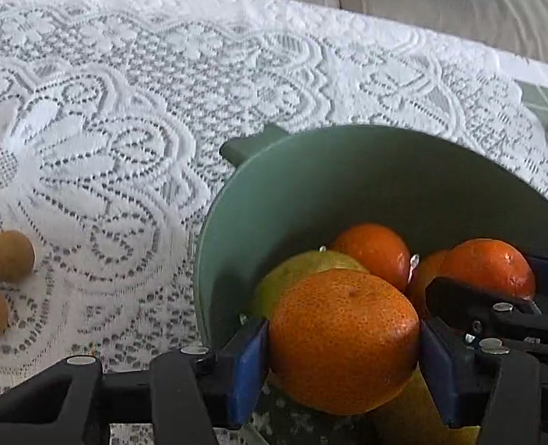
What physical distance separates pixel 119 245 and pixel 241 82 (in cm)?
17.9

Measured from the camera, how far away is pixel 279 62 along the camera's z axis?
42.5 centimetres

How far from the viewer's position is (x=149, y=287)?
263 mm

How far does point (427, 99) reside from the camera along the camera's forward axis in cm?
43.8

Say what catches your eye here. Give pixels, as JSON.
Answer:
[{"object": "lace cloth", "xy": [278, 47]}]

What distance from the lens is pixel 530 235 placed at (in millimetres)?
252

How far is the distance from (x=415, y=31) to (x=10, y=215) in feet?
1.47

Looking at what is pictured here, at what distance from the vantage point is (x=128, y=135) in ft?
1.09

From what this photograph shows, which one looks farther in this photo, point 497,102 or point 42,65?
point 497,102

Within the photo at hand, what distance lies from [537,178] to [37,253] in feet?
1.24

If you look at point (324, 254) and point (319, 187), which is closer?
point (324, 254)

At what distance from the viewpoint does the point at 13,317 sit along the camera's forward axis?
23.4 cm

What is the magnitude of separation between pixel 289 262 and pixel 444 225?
10.6 centimetres

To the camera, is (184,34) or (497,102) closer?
(184,34)

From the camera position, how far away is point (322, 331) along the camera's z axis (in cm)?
14.0

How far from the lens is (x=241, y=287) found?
229 millimetres

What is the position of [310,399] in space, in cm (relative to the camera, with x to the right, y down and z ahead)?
(0.9, 5.1, 14.4)

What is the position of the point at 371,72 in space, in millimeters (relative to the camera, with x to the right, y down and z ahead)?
(85, -133, 445)
